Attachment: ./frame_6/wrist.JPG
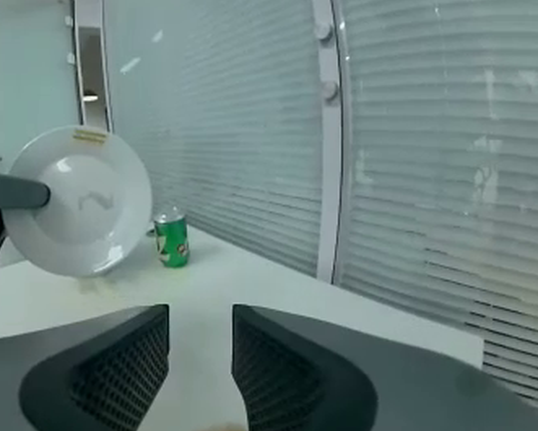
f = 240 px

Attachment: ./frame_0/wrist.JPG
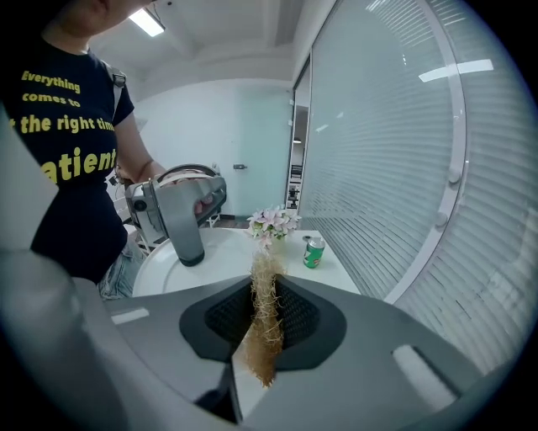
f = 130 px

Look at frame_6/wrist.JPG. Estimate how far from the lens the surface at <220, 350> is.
about 30.8 centimetres
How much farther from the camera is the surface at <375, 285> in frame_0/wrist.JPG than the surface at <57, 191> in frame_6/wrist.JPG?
15.0 centimetres
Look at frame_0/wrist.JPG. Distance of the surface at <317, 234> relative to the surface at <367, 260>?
about 33.0 centimetres
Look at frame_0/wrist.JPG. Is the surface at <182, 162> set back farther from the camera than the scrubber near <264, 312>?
yes
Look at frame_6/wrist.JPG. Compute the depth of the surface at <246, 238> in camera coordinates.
about 63.6 centimetres
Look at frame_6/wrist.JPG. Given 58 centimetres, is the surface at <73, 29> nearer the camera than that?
no
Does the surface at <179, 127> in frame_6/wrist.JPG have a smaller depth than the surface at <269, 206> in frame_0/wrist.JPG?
yes
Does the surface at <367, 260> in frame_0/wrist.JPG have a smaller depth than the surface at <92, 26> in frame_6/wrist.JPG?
yes
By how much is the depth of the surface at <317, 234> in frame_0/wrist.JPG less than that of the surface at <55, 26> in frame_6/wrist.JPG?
40.6 centimetres
